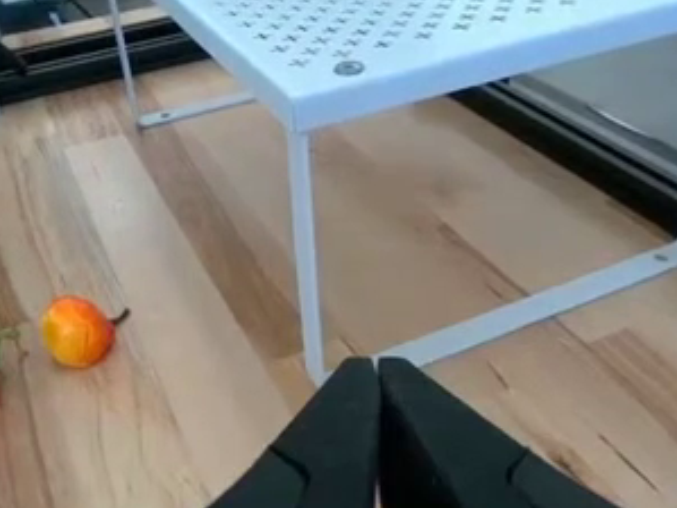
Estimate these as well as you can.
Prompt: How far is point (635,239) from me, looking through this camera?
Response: 0.395 metres

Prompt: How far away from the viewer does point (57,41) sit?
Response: 0.630 metres

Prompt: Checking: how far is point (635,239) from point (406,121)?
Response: 0.187 metres

